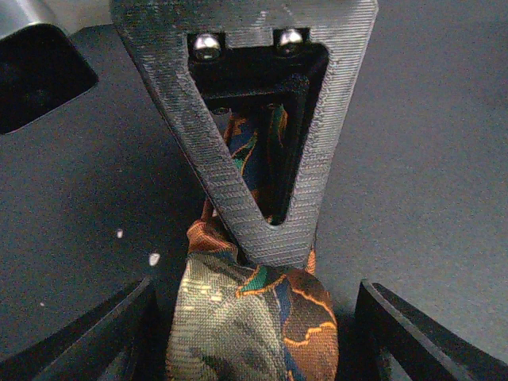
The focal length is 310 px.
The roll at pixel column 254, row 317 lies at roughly 6.4 cm from the camera.
